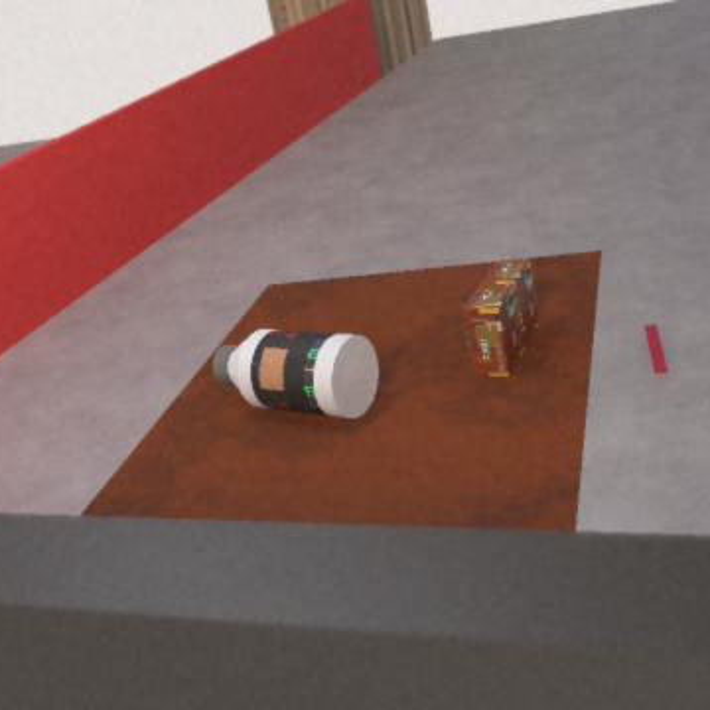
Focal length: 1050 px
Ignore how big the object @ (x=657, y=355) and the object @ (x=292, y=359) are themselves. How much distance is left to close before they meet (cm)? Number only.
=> 19
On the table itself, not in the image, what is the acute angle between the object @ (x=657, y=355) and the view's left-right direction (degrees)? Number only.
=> 81
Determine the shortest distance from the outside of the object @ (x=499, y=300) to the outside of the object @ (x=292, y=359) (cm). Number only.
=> 7
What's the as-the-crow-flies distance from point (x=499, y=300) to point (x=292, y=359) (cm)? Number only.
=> 15
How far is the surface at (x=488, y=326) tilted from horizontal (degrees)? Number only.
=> 90
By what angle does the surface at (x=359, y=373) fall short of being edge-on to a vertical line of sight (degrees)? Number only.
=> 0
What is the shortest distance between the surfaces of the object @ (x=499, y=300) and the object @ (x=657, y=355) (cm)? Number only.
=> 8
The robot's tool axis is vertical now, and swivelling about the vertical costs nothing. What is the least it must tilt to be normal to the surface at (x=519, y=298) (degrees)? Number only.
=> 89
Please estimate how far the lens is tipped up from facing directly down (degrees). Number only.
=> 67
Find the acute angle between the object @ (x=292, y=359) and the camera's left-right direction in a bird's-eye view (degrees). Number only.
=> 32
